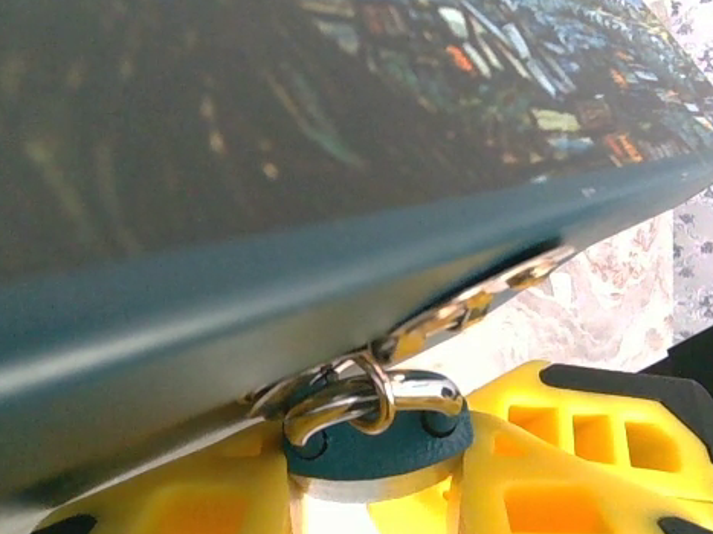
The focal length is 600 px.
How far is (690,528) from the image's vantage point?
6.1cm

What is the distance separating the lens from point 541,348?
1.117 ft

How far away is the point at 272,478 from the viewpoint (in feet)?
0.241

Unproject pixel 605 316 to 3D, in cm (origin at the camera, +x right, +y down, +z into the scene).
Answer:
(17.0, 3.4, 40.9)

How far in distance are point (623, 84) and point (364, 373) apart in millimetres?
61

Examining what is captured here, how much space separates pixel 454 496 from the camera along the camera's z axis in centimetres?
8.1

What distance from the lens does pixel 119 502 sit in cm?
6.8

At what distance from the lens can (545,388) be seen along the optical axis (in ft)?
0.409

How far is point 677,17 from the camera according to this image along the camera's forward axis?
0.544 meters

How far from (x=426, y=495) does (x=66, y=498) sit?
0.204 ft

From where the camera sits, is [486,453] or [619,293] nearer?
[486,453]

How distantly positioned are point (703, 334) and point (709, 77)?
0.488 meters

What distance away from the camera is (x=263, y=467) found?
2.98 inches

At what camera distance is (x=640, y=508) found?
0.065 meters

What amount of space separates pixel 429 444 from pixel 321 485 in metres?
0.015

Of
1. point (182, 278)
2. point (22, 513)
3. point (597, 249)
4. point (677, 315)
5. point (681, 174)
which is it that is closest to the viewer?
point (182, 278)

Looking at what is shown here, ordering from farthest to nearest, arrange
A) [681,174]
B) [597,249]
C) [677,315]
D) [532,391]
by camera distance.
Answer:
[677,315]
[597,249]
[532,391]
[681,174]

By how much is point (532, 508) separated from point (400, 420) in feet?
0.061

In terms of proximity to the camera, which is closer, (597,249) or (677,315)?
(597,249)

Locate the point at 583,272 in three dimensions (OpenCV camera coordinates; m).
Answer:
(0.144, 0.003, 0.378)

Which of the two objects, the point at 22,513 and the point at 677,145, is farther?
the point at 677,145

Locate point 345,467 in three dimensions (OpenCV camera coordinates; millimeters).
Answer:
(-1, 25, 75)

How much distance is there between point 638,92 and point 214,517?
0.286 feet
